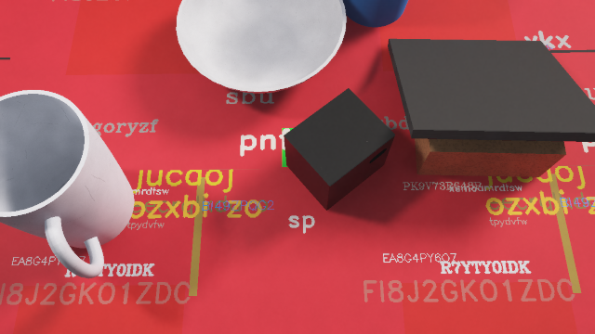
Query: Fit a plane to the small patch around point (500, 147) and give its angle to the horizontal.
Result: 0°.
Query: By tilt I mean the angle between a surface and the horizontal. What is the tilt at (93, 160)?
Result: 89°.
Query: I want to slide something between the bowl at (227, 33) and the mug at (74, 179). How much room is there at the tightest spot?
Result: 100mm.
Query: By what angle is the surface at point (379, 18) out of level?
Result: 85°.
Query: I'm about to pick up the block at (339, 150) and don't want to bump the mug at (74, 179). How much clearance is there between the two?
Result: 129mm.
